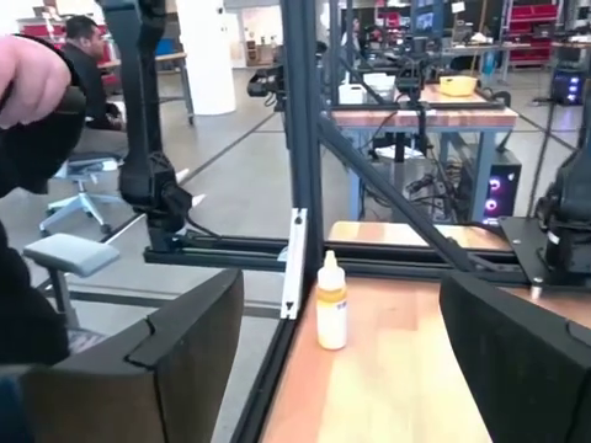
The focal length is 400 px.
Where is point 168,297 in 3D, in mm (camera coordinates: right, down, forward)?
(-642, 382, 2042)

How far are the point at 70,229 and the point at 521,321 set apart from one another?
10.765 feet

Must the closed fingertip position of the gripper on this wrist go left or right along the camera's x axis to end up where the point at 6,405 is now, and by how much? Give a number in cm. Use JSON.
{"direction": "left", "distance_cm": 3.9}

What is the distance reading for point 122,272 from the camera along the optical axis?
2300 mm

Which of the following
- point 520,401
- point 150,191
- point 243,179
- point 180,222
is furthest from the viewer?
point 243,179

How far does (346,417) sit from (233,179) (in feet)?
11.06

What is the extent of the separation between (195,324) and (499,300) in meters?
0.06

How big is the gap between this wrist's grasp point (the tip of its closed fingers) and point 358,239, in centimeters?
59.9

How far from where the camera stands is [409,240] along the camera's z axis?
0.68m

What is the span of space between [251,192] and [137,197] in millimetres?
2728

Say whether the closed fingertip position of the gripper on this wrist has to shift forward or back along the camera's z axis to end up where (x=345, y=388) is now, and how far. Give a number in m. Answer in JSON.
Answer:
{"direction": "forward", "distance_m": 0.302}

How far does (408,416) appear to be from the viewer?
374 millimetres

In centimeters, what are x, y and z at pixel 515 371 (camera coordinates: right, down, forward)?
(4.2, 2.8, 7.4)

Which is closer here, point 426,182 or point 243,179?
point 426,182

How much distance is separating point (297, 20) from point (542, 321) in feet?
1.54

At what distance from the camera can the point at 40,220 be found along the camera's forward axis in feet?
10.07

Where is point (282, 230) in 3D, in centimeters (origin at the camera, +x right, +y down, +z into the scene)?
(-8.3, 6.0, 267.6)

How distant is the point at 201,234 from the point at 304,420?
0.39 meters

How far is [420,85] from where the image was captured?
169.7 centimetres

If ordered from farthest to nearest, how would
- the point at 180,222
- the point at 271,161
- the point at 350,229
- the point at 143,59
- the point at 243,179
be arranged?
1. the point at 271,161
2. the point at 243,179
3. the point at 350,229
4. the point at 180,222
5. the point at 143,59

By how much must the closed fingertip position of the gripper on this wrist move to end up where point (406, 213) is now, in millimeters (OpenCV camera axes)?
(137, -29, 426)

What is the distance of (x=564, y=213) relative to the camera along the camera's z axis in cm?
48.6

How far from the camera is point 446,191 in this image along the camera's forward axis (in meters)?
2.46

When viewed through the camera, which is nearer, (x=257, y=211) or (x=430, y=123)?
(x=430, y=123)

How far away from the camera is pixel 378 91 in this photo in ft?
6.31

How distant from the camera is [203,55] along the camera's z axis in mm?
5334

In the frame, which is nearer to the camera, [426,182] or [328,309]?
[328,309]
